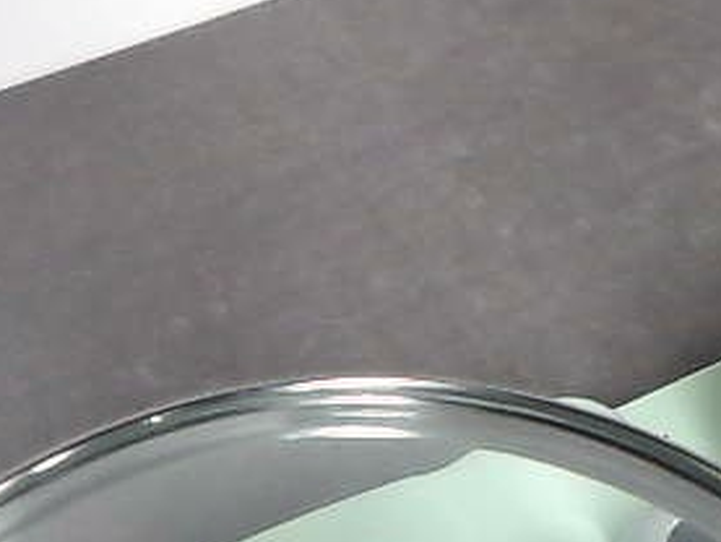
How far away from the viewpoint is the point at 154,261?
1.839ft

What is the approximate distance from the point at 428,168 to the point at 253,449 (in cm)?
41.7

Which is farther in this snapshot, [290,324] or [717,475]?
[290,324]

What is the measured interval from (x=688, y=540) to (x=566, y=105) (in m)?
0.46

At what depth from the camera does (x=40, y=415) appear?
50.3 cm

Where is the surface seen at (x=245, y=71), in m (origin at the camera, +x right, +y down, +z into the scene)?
(-0.062, -0.108, 0.652)

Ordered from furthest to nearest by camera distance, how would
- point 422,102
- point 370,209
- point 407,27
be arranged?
1. point 407,27
2. point 422,102
3. point 370,209

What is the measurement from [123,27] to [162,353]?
0.22 metres

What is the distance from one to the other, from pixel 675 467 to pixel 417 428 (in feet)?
0.13

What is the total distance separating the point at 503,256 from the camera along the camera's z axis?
0.55 m

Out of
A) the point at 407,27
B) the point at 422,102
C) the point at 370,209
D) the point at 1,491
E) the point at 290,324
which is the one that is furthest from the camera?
the point at 407,27

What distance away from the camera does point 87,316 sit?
539 mm

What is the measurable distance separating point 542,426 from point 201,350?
0.35 metres

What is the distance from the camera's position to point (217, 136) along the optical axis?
618 millimetres

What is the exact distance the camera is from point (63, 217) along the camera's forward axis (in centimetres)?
58.5

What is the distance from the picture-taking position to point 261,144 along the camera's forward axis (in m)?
0.61

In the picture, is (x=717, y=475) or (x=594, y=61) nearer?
(x=717, y=475)

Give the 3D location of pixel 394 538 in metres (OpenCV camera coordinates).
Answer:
(0.005, 0.042, 0.181)

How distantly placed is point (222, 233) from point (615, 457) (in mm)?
404

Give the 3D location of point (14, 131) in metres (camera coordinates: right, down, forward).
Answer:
(-0.181, -0.072, 0.631)

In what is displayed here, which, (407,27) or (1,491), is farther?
(407,27)

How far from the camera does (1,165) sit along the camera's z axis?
614mm

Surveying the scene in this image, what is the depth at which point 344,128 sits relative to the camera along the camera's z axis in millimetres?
614
